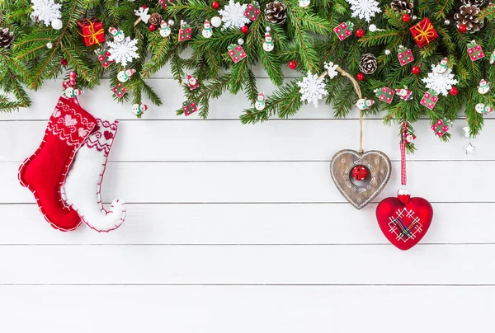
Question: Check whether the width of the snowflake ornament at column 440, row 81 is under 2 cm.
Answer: No.

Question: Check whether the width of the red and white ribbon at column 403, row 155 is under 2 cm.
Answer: Yes.

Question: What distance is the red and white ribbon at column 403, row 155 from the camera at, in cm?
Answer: About 100.8 cm.

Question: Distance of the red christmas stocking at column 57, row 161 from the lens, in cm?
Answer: About 99.4 cm.

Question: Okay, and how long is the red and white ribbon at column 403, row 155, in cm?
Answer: About 9.5 cm.

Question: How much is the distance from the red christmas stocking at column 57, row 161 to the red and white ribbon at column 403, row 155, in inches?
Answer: About 20.2 in.

